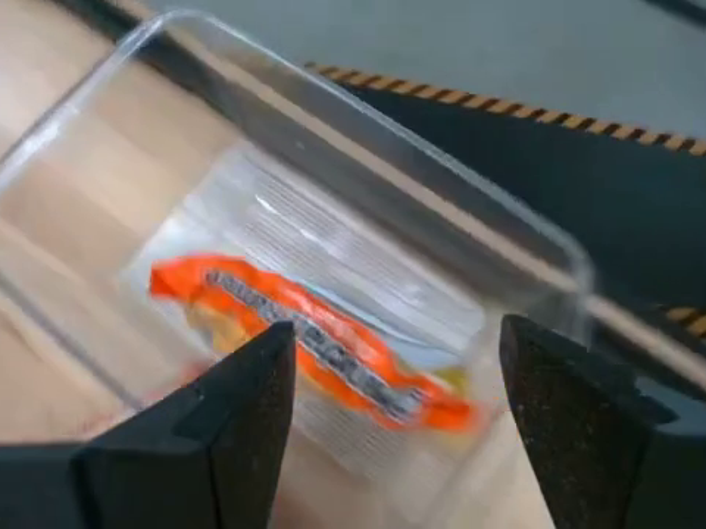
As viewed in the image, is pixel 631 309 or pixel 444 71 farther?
pixel 444 71

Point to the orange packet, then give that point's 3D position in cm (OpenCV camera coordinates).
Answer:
[308,346], at (-2.6, 4.7, 27.4)

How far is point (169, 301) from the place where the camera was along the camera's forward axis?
28.9 centimetres

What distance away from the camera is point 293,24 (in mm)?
1346

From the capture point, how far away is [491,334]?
273 millimetres

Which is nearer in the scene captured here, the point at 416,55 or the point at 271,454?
the point at 271,454

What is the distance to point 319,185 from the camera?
11.88 inches

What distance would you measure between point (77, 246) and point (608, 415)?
322 mm

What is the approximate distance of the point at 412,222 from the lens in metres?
0.27

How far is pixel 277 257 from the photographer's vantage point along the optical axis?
29.2 centimetres

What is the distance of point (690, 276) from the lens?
1.03 metres

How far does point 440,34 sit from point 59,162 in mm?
1220

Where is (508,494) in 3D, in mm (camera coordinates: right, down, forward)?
(83, 123, 252)

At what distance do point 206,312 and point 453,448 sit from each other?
0.16 meters

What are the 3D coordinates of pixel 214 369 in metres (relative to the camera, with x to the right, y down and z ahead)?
(-0.023, 0.017, 0.078)

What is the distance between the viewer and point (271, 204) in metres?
0.30

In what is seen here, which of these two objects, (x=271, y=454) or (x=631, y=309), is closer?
(x=271, y=454)
